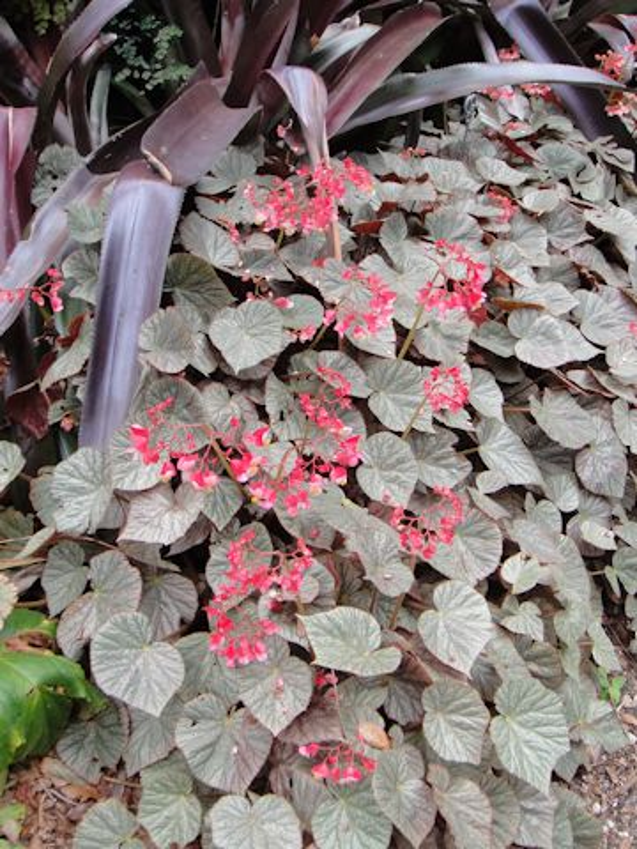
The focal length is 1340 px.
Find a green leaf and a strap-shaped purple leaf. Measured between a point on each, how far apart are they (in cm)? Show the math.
Green leaf: pixel (529, 731), depth ≈ 113.2 cm
Strap-shaped purple leaf: pixel (126, 292), depth ≈ 121.2 cm
Difference across the image ≈ 51.7 cm
Depth difference = 121.2 - 113.2 = 8.0 cm
Straight-line distance = sqrt(difference across the image^2 + depth difference^2) = sqrt(51.7^2 + 8.0^2) = 52.3 cm
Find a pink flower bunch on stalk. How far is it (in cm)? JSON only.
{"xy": [245, 582], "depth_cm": 107.0}
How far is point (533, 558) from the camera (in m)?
1.250
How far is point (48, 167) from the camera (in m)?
1.455
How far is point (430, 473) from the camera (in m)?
1.261
